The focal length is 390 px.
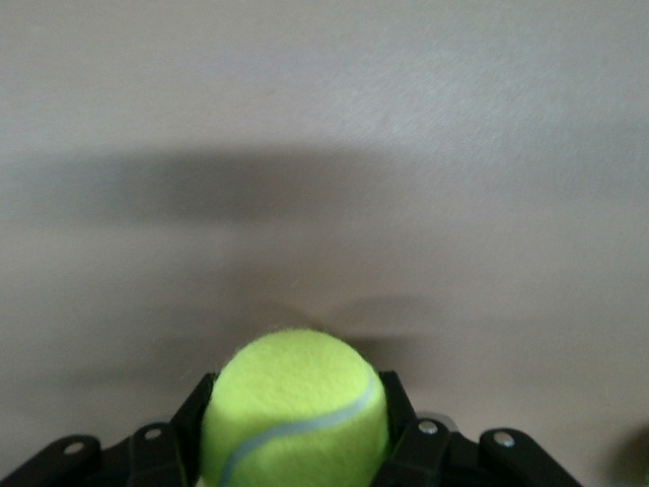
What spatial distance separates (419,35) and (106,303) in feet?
0.567

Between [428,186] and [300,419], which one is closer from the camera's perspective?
[300,419]

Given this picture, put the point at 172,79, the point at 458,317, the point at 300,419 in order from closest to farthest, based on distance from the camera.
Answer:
1. the point at 300,419
2. the point at 172,79
3. the point at 458,317

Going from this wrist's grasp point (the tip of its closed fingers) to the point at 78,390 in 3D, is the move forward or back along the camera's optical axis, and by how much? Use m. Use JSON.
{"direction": "forward", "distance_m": 0.023}

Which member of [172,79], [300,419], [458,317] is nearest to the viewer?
[300,419]

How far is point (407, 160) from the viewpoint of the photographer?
15.8 cm

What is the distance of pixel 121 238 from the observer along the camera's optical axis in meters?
0.168

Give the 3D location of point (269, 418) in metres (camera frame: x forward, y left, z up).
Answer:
(0.111, 0.016, -0.049)

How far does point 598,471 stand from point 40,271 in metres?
0.280

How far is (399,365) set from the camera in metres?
0.180

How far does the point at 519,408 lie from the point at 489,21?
0.168 m

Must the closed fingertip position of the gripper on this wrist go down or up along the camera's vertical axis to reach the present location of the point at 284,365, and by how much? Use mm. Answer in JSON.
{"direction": "up", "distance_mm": 22}

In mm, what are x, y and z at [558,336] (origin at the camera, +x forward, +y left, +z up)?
(175, -104, -41)

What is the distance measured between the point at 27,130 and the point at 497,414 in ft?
0.790

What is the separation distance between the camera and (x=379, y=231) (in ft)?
0.541

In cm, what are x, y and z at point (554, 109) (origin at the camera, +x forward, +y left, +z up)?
(15.2, -8.9, 5.3)

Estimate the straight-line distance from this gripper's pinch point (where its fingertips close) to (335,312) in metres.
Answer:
0.035

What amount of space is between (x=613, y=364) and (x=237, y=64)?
20.9cm

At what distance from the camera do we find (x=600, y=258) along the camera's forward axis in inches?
6.54

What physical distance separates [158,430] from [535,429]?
17.1 centimetres

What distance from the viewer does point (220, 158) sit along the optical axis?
15.9 centimetres

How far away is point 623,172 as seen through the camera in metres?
0.157

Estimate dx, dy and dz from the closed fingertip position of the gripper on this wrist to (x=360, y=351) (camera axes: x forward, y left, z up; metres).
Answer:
(0.015, -0.026, 0.011)

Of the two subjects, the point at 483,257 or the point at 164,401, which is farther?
the point at 164,401

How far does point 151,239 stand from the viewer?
0.551 feet

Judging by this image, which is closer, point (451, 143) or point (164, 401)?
point (451, 143)

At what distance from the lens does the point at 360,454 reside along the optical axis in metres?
0.109
